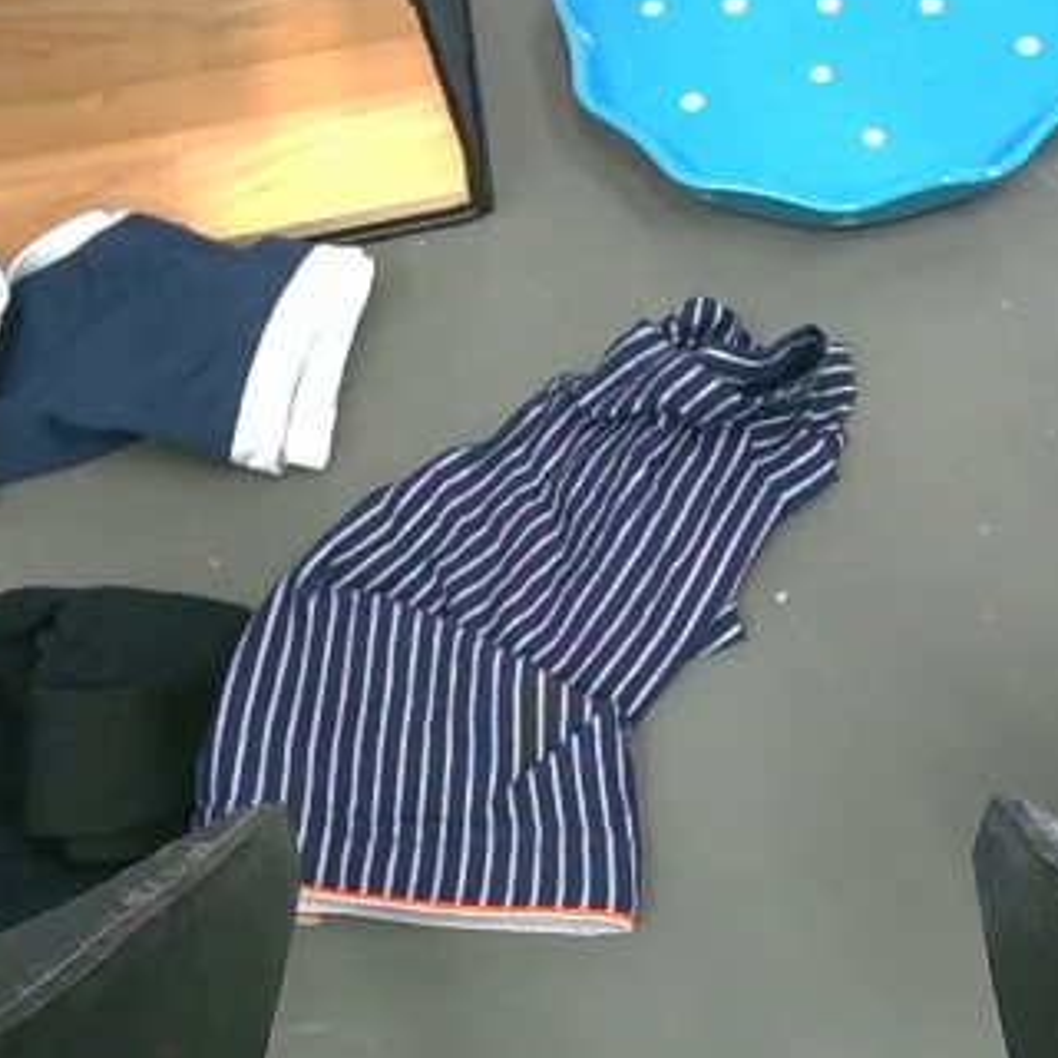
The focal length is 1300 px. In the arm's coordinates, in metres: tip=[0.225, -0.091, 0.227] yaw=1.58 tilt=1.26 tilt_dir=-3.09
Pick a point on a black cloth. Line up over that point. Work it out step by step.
Black cloth: at (34, 765)
Going straight down, the gripper lands at: (739, 1045)
Error right in the image ≈ -0.173 m
Error up in the image ≈ 0.063 m
Image right, in the arm's axes = (cos(yaw), sin(yaw)) = (cos(1.58), sin(1.58)) = (-0.009, 1.000)
Image up, in the arm's axes = (-sin(yaw), cos(yaw)) = (-1.000, -0.009)
Move = error right × image right + error up × image up = -0.173 × (-0.009, 1.000) + 0.063 × (-1.000, -0.009) = (-0.061, -0.174) m
New position = tip + move = (0.225, -0.091) + (-0.061, -0.174) = (0.164, -0.265) m
Length of the move = √((-0.061)² + (-0.174)²) = 0.184 m
Lined up to begin with (within 0.02 m)? 0.184 ≥ 0.02, so no
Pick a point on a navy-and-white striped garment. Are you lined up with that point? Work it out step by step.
Navy-and-white striped garment: at (441, 686)
Going straight down, the gripper lands at: (739, 1045)
Error right in the image ≈ -0.079 m
Error up in the image ≈ 0.096 m
Image right, in the arm's axes = (cos(yaw), sin(yaw)) = (cos(1.58), sin(1.58)) = (-0.009, 1.000)
Image up, in the arm's axes = (-sin(yaw), cos(yaw)) = (-1.000, -0.009)
Move = error right × image right + error up × image up = -0.079 × (-0.009, 1.000) + 0.096 × (-1.000, -0.009) = (-0.095, -0.080) m
New position = tip + move = (0.225, -0.091) + (-0.095, -0.080) = (0.130, -0.171) m
Length of the move = √((-0.095)² + (-0.080)²) = 0.124 m
Lined up (within 0.02 m)? 0.124 ≥ 0.02, so no
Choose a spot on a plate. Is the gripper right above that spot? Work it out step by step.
Plate: at (838, 54)
Going straight down, the gripper lands at: (739, 1045)
Error right in the image ≈ 0.044 m
Error up in the image ≈ 0.327 m
Image right, in the arm's axes = (cos(yaw), sin(yaw)) = (cos(1.58), sin(1.58)) = (-0.009, 1.000)
Image up, in the arm's axes = (-sin(yaw), cos(yaw)) = (-1.000, -0.009)
Move = error right × image right + error up × image up = 0.044 × (-0.009, 1.000) + 0.327 × (-1.000, -0.009) = (-0.327, 0.041) m
New position = tip + move = (0.225, -0.091) + (-0.327, 0.041) = (-0.102, -0.050) m
Length of the move = √((-0.327)² + 0.041²) = 0.330 m
Lined up (within 0.02 m)? 0.330 ≥ 0.02, so no
